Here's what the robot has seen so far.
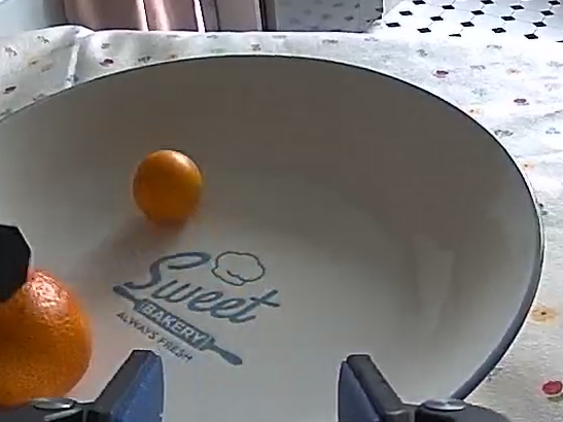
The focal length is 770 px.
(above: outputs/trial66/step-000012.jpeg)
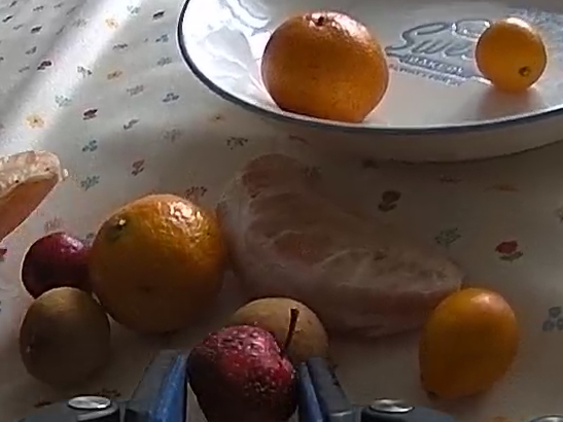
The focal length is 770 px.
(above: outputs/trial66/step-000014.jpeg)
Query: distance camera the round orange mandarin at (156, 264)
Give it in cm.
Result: 20.4 cm or so.
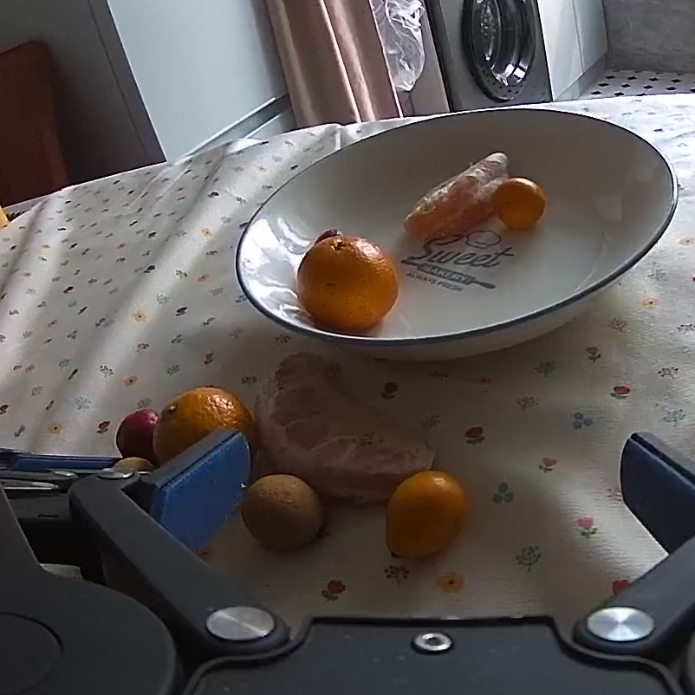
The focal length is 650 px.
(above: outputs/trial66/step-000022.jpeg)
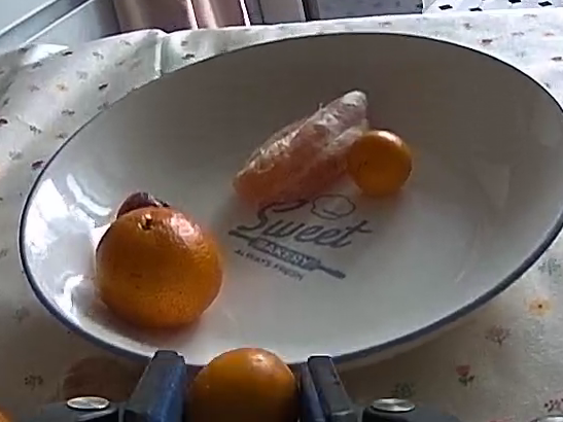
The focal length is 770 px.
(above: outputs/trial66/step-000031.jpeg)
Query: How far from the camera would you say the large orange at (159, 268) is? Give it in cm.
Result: Depth: 24.6 cm.
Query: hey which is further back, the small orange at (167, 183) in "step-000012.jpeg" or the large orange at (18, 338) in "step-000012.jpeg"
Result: The small orange is further away.
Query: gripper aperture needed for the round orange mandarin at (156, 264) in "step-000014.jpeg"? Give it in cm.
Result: Just about 3.8 cm.
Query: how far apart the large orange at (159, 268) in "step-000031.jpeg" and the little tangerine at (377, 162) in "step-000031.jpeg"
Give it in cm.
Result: Estimated: 9.7 cm.
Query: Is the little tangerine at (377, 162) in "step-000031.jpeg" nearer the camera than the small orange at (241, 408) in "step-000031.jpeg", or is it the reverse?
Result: The small orange is closest.
